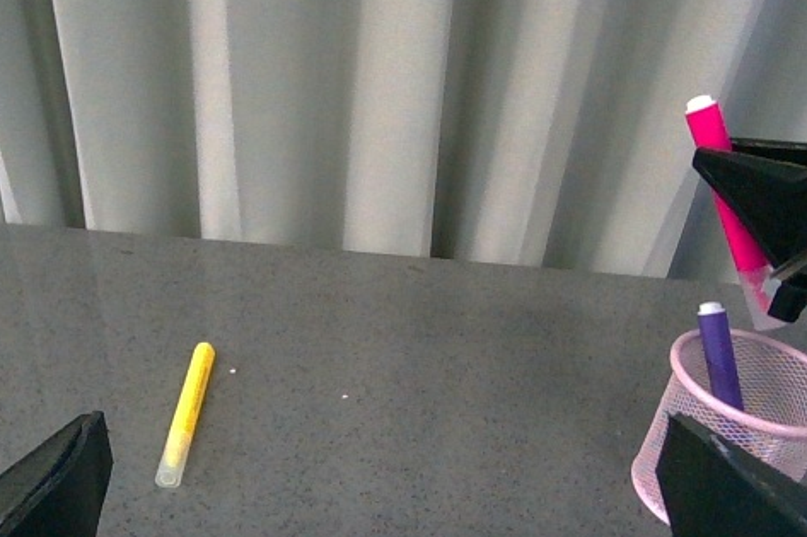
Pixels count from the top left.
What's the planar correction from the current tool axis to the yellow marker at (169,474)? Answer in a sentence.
It's 0.098 metres left and 0.233 metres down.
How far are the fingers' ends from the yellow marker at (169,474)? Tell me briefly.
About 0.341 metres.
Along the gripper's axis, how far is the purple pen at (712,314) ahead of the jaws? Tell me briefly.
Still 0.256 metres.
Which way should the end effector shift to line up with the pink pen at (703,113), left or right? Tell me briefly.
Right, that's it.
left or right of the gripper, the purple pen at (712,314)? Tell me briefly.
Right.
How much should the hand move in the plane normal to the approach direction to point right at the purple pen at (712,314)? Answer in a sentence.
It's 0.221 metres right and 0.134 metres down.
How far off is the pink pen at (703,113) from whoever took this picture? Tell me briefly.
Depth: 0.319 metres.
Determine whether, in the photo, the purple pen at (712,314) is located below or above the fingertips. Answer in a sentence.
In the photo, the purple pen at (712,314) is above the fingertips.
